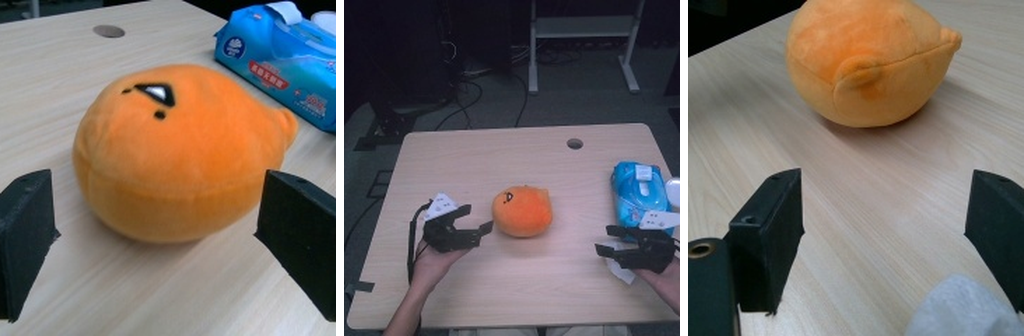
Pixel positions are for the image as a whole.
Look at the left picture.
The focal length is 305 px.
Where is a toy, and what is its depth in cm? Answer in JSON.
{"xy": [179, 150], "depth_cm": 15.0}
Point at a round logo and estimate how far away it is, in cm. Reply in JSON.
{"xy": [234, 47], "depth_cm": 40.3}
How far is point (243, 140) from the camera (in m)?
0.162
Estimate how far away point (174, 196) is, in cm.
15.2
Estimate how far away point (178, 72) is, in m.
0.176
